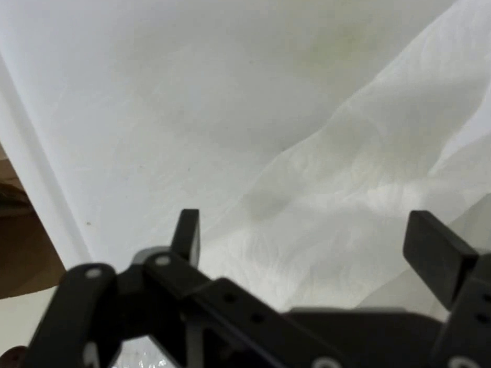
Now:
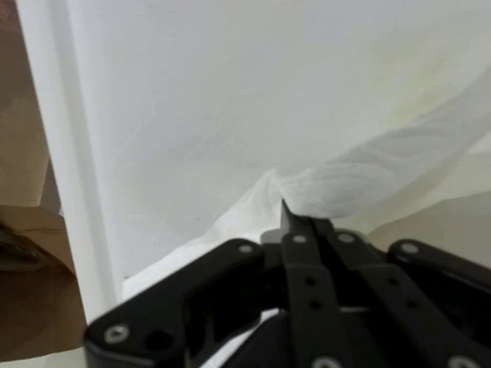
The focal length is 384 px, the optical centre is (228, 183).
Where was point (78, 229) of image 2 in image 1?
[32, 184]
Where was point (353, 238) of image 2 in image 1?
on the gripper
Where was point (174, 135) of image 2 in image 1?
[101, 89]
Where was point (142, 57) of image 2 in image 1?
[51, 15]
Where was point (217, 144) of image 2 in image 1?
[144, 94]
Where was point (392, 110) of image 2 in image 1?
[307, 45]
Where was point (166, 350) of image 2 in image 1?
on the gripper
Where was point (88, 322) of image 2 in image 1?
[63, 262]
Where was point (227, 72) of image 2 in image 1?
[139, 22]
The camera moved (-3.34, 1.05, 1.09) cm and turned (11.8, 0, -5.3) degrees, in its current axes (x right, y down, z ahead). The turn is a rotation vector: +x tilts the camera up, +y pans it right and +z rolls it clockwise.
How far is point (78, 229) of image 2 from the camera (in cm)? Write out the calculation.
In image 1: (32, 184)
Lens distortion: small
Corrected for the turn = (32, 184) rotated by (-11.8, 0, 5.3) degrees = (26, 245)
Shift in x = 26 - 78 = -52 px
Pixels from centre = 26 - 228 = -202 px
Depth = (focal length * move right - pixels from centre * move ahead) / shift = (384 * (-3.34) - (-202) * 1.09) / (-52) = (-1282.56 - (-220.18)) / (-52) = -1062.38 / (-52) = 20.4 cm
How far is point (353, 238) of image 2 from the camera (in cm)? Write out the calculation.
In image 1: it moves with the camera, so can't triangulate
Estimated depth ~ 12.7 cm
